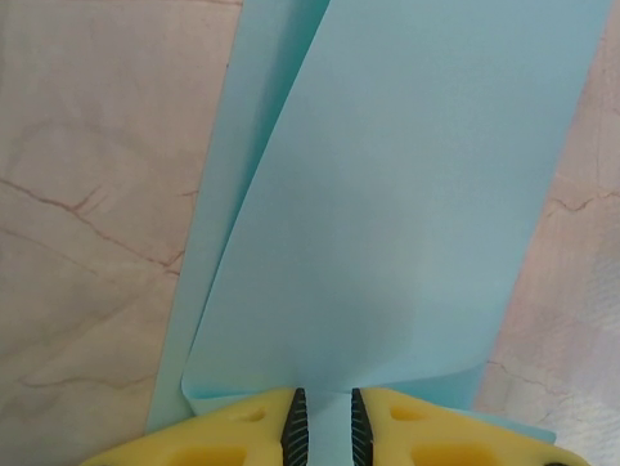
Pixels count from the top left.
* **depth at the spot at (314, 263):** 87 millimeters
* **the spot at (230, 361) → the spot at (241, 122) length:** 37 millimeters
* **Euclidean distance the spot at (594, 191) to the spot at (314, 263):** 119 millimeters
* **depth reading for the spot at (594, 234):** 170 millimeters
